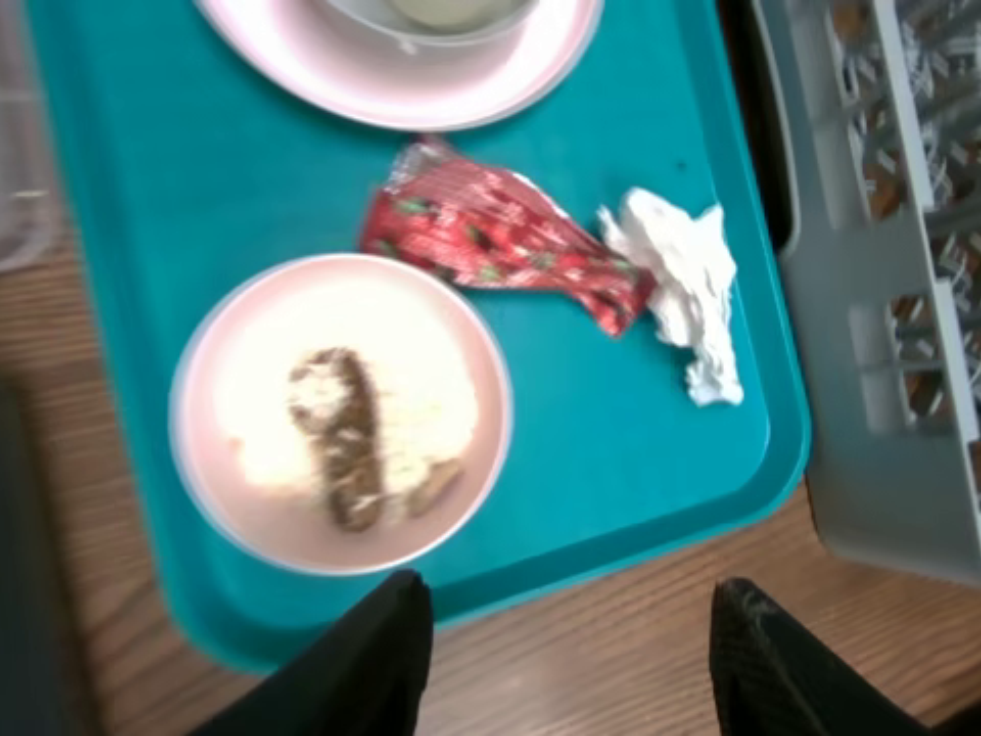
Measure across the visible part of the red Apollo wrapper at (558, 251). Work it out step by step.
Physical span ≈ 12.6 cm
Opposite edges: (384, 188), (653, 285)
Span in pixels = √((653 − 384)² + (285 − 188)²) = 286 px
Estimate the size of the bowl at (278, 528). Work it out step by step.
Physical span ≈ 12.2 cm
Opposite edges: (170, 414), (511, 414)
Span in pixels = 511 − 170 = 341 px
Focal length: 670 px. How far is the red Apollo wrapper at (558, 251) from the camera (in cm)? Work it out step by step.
Depth = focal length × physical span / span in pixels = 670 × 12.6 / 286 = 29.5 cm
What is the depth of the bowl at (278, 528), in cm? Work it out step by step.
Depth = focal length × physical span / span in pixels = 670 × 12.2 / 341 = 24.0 cm
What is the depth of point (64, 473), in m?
0.265
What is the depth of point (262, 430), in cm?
26.0
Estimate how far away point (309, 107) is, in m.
0.296
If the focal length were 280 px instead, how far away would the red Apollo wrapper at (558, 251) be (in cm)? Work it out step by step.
Depth = focal length × physical span / span in pixels = 280 × 12.6 / 286 = 12.3 cm
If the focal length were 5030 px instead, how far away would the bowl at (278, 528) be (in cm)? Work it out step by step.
Depth = focal length × physical span / span in pixels = 5030 × 12.2 / 341 = 180.0 cm
